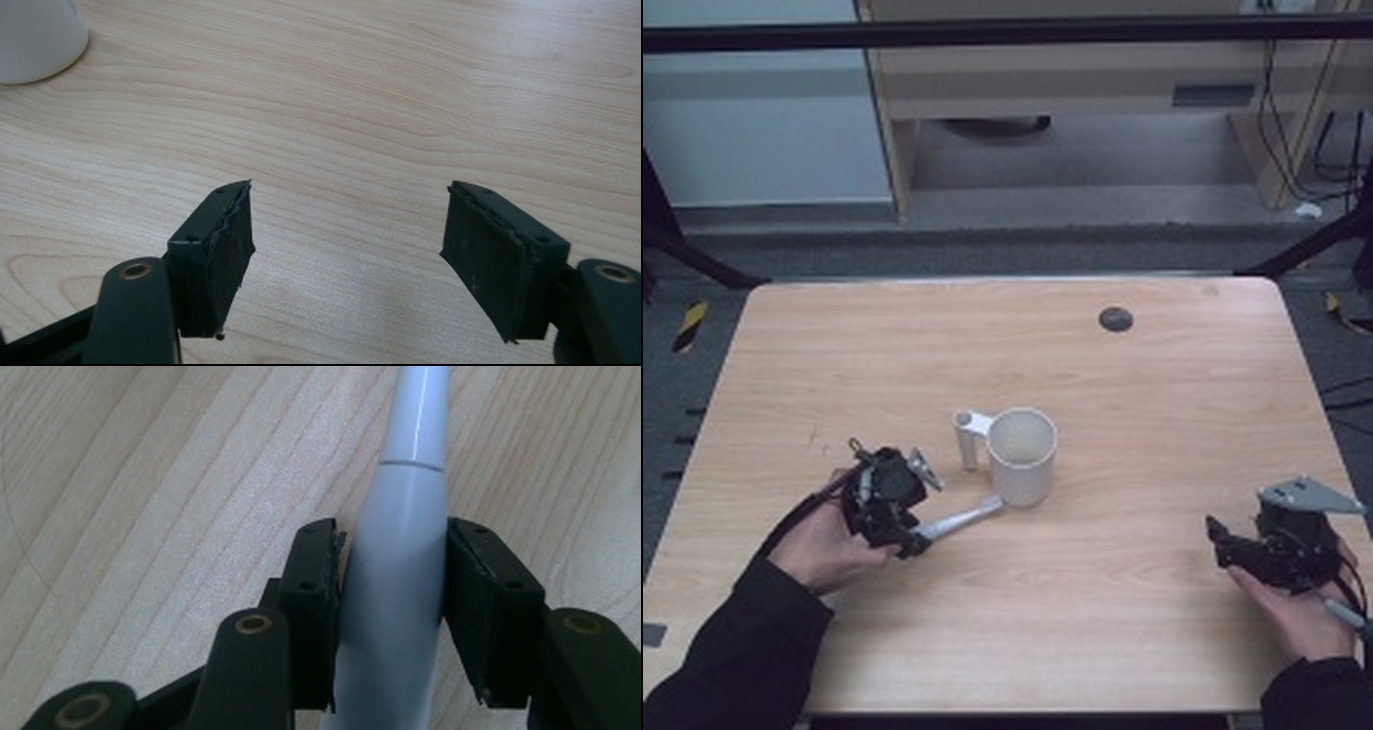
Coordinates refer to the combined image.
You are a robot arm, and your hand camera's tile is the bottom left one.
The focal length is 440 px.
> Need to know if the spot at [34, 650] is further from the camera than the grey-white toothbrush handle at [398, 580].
Yes.
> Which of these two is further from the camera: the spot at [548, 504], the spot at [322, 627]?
The spot at [548, 504].
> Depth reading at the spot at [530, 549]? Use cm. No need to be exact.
11 centimetres.
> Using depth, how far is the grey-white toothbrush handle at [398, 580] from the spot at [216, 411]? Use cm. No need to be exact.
7 centimetres.
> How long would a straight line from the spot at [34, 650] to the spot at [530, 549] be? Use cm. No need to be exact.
13 centimetres.
